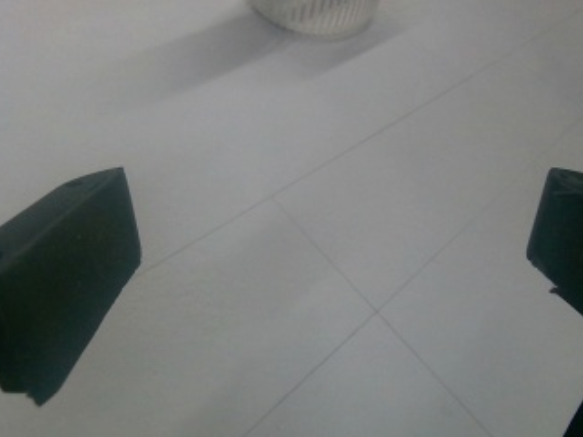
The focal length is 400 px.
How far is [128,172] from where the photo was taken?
0.238 meters

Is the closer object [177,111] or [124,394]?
[124,394]

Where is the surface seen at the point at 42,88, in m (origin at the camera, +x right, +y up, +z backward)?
(-0.161, 0.085, -0.262)

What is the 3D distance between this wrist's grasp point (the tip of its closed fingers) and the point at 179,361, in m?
0.124

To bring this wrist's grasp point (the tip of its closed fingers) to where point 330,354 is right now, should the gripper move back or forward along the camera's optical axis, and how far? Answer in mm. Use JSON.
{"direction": "forward", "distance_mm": 93}

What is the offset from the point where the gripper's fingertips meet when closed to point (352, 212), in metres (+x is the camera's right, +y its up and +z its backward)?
(0.030, 0.000, -0.142)

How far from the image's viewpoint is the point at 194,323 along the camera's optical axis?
0.198m

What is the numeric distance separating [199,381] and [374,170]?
17.2 cm

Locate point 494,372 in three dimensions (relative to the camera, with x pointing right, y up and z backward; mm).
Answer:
(111, -84, -209)

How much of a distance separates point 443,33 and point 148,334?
0.373 meters

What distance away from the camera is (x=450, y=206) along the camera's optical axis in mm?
266

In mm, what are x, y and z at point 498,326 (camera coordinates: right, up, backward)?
(120, -63, -224)

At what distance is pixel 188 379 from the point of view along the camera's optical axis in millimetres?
184

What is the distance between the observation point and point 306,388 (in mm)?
190

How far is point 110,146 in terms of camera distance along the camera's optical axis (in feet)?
0.808

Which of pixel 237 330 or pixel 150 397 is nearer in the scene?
pixel 150 397

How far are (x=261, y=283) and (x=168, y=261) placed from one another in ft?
0.166

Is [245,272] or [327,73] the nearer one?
[245,272]

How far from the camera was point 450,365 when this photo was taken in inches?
8.16

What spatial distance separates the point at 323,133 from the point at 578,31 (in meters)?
0.370

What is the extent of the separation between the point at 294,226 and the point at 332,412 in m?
0.103

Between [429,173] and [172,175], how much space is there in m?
0.174

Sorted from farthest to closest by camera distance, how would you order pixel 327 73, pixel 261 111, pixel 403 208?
pixel 327 73 → pixel 261 111 → pixel 403 208

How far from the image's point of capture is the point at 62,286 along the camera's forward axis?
6.6cm

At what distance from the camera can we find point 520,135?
1.045ft

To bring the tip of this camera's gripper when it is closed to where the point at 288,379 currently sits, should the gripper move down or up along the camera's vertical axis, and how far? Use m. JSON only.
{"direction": "down", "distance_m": 0.082}

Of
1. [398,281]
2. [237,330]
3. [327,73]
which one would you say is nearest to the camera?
[237,330]
